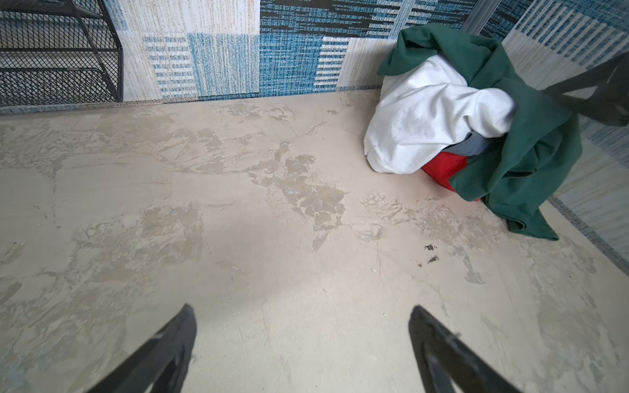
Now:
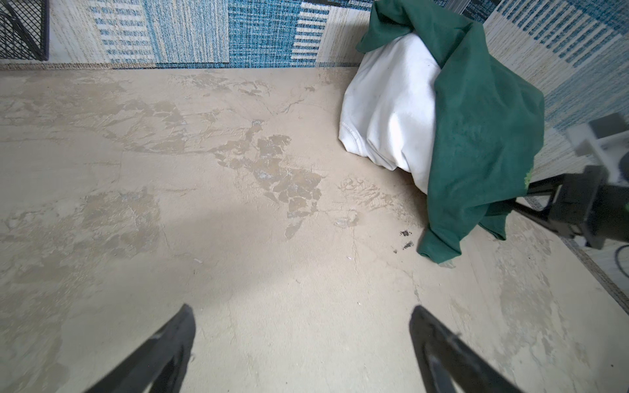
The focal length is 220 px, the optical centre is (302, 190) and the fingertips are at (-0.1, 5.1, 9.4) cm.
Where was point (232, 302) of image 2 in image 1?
[266, 307]
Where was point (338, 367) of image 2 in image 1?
[366, 376]
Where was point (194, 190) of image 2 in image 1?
[231, 205]
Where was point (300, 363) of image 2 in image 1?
[328, 368]
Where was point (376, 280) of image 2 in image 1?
[402, 293]
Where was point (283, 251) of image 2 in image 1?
[310, 261]
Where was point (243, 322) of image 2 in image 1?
[275, 326]
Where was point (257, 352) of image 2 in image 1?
[289, 355]
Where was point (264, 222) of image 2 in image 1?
[293, 234]
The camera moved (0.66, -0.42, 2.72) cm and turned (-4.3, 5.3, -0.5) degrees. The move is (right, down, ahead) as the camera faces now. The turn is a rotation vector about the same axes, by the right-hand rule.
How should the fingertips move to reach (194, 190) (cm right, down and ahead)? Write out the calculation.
Match in image 1: (231, 205)
Lens distortion: small
Without the rotation = (231, 205) rotated by (4.3, -5.3, 0.5) degrees = (208, 188)
Disparity in x = 208 - 194 = 14 px
Pixels from centre = 208 - 302 = -94 px
Depth = (focal length * move right - pixels from centre * move ahead) / disparity = (220 * 0.66 - (-94) * 2.72) / 14 = (145.2 - (-255.68)) / 14 = 400.88 / 14 = 28.6 cm
Right of the camera = (x - centre x) * depth / focal length = (194 - 302) * 28.6 / 220 = -14.0 cm
Down from the camera = (y - centre y) * depth / focal length = (190 - 190) * 28.6 / 220 = 0.0 cm
Offset = (right, down, depth) - fingertips = (-14.0, 0.0, 28.6) - (-0.1, 5.1, 9.4) = (-13.9, -5.1, 19.2) cm
Between the fingers? no
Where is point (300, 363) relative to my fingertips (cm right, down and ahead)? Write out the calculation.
Match in image 1: (328, 368)
Lens distortion: small
Without the rotation = (328, 368) rotated by (4.3, -5.3, 0.5) degrees = (305, 341)
Disparity in y = 341 - 363 = -22 px
Pixels from centre = 341 - 190 = 151 px
Depth = (focal length * move down - pixels from centre * move ahead) / disparity = (220 * (-0.42) - 151 * 2.72) / (-22) = (-92.4 - 410.72) / (-22) = -503.12 / (-22) = 22.9 cm
Right of the camera ~ -0.2 cm
Down from the camera ~ 16.9 cm
Offset = (right, down, depth) - fingertips = (-0.2, 16.9, 22.9) - (-0.1, 5.1, 9.4) = (-0.1, 11.8, 13.5) cm
Between the fingers? no
